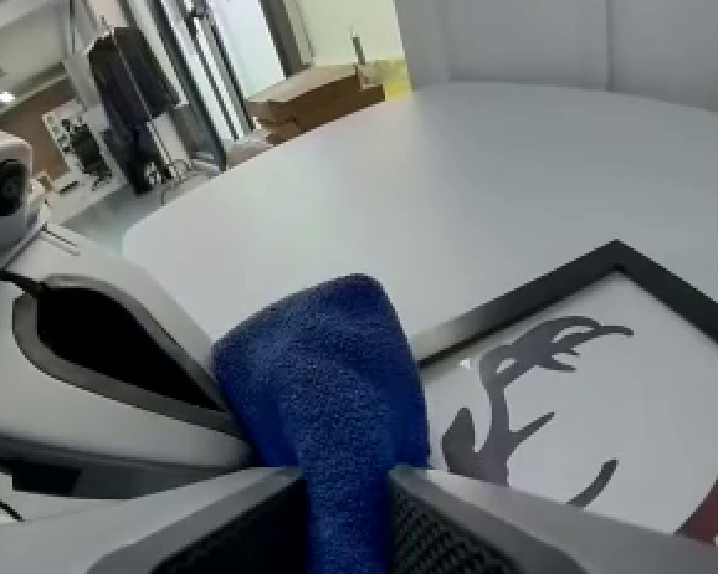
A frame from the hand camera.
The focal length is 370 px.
**Question:** What's the camera's distance to point (376,244) in metres? Tell me briefly.
**Answer:** About 0.248 m.

**Question:** What's the camera's distance to the blue cloth at (326,388) in metres? Tell me briefly.
**Answer:** About 0.113 m.

**Question:** What's the camera's distance to point (363,483) in metres? Tell me briefly.
**Answer:** About 0.099 m.

**Question:** What's the camera's distance to point (145,396) in metres? Tell me briefly.
**Answer:** About 0.097 m.

**Question:** What's the camera's distance to point (155,28) in metres? Tell me briefly.
**Answer:** About 2.195 m.

